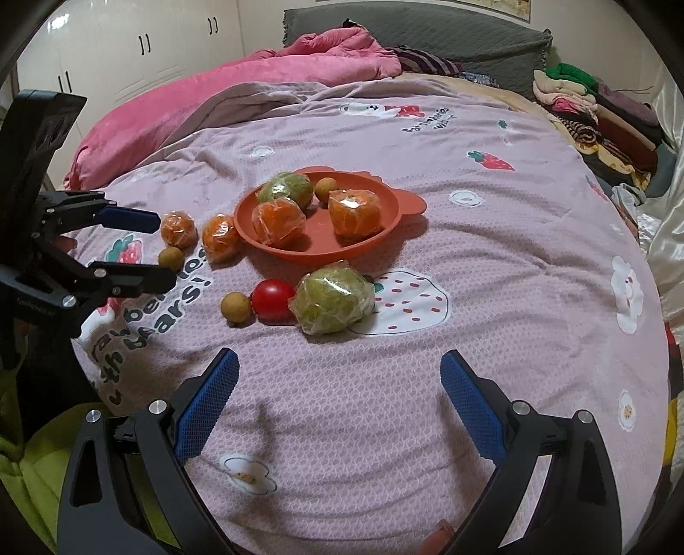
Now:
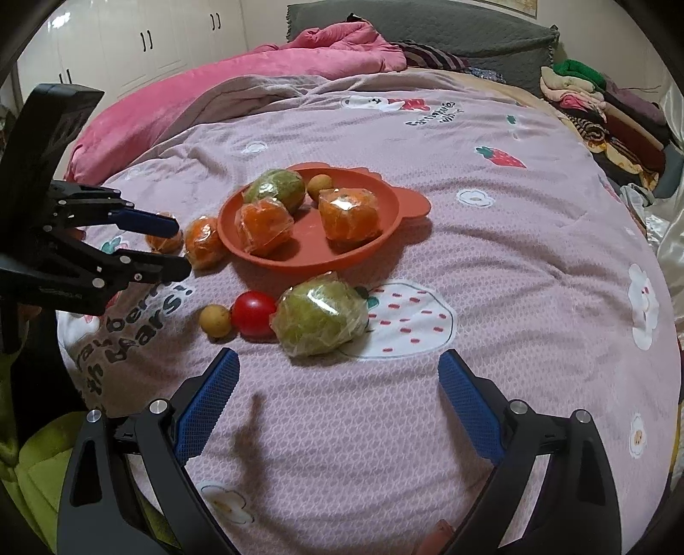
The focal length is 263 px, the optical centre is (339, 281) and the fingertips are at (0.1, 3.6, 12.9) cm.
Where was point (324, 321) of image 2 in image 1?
[339, 301]
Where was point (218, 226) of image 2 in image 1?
[235, 223]
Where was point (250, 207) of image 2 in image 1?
[266, 205]
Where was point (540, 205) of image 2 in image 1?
[526, 204]
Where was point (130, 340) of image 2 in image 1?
[149, 329]
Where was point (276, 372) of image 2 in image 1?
[294, 349]
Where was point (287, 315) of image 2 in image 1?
[307, 296]
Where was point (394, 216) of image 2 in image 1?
[394, 214]
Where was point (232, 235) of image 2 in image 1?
[249, 231]
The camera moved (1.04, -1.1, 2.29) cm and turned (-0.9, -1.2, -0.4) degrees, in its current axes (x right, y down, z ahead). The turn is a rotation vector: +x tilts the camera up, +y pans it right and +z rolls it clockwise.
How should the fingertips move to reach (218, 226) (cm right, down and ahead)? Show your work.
Match in image 1: (235, 223)
Lens distortion: too large to triangulate
Estimated depth ~ 18.7 cm
Right of the camera ~ -9.5 cm
Down from the camera ~ -4.3 cm
Offset = (right, down, depth) - fingertips = (-9.5, -4.3, 18.7) - (0.1, 3.6, 12.9) = (-9.6, -7.9, 5.8) cm
Would closing now pinch that exact spot? no
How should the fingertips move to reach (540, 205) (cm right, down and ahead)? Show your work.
Match in image 1: (526, 204)
Lens distortion: too large to triangulate
Estimated depth ~ 19.5 cm
Right of the camera ~ 19.8 cm
Down from the camera ~ -7.5 cm
Offset = (right, down, depth) - fingertips = (19.8, -7.5, 19.5) - (0.1, 3.6, 12.9) = (19.7, -11.1, 6.6) cm
Would closing now pinch that exact spot? no
